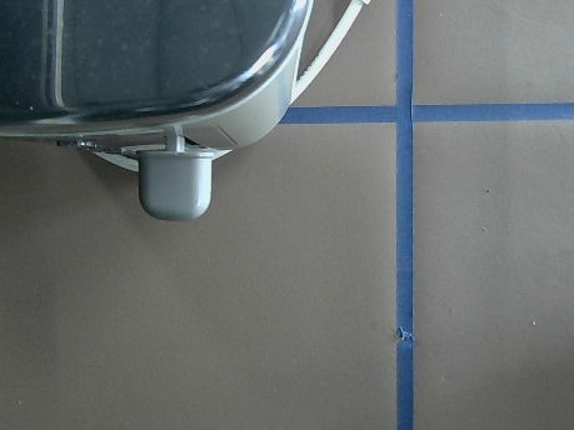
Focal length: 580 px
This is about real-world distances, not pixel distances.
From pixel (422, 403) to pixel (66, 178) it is 25.6 cm.
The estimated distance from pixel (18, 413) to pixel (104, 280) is 9.9 cm.
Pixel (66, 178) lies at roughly 34.8 cm from the camera.
